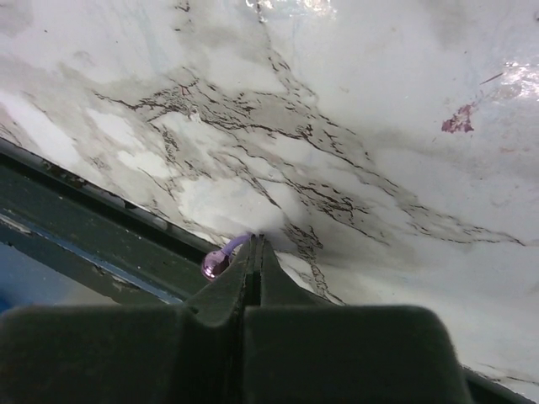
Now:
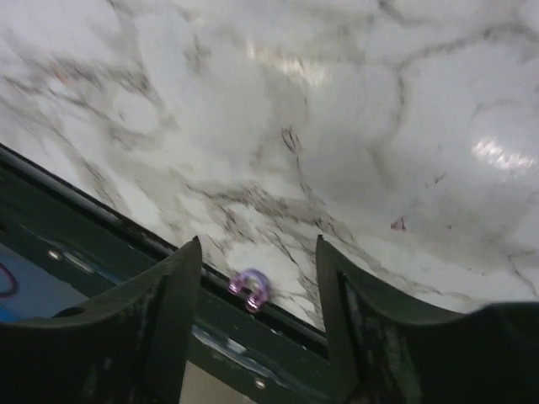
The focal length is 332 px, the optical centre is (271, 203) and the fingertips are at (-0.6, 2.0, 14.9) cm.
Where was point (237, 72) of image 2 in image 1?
out of view
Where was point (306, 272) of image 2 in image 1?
[294, 218]
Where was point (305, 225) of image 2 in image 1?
[285, 139]
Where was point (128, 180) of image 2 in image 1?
[16, 95]
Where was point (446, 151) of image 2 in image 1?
out of view
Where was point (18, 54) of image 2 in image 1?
out of view
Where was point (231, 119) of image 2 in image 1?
out of view
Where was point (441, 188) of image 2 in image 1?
out of view
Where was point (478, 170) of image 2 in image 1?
out of view
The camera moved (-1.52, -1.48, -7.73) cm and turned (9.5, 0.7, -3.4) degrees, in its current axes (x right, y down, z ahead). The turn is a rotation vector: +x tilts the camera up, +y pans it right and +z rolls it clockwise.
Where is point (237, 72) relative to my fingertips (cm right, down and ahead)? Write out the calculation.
Match in image 1: out of view, so can't triangulate
Depth ≈ 15.7 cm
Right of the camera = (x - centre x) · depth / focal length = (237 - 271) · 15.7 / 332 = -1.6 cm
Down from the camera = (y - centre y) · depth / focal length = (72 - 203) · 15.7 / 332 = -6.2 cm
Offset = (right, down, depth) - fingertips = (-1.6, -6.2, 15.7) - (-0.6, 2.0, 14.9) = (-1.0, -8.2, 0.8) cm
Is that point where the fingertips would close? no
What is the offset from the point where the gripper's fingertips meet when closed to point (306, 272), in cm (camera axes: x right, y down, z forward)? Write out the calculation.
Match in image 1: (294, 218)
Lens distortion: small
Without the rotation = (294, 218) rotated by (-9.5, -0.7, 3.4) degrees = (288, 275)
Parallax in x = 288 - 306 = -18 px
Pixels from centre = 288 - 271 = 17 px
Depth = (focal length · move right - pixels from centre · move ahead) / parallax = (332 · (-1.52) - 17 · (-7.73)) / (-18) = (-504.64 - (-131.41)) / (-18) = -373.23 / (-18) = 20.7 cm
Right of the camera = (x - centre x) · depth / focal length = (306 - 271) · 20.7 / 332 = 2.2 cm
Down from the camera = (y - centre y) · depth / focal length = (272 - 203) · 20.7 / 332 = 4.3 cm
Offset = (right, down, depth) - fingertips = (2.2, 4.3, 20.7) - (-0.6, 2.0, 14.9) = (2.8, 2.3, 5.8) cm
Is that point where the fingertips would close? no
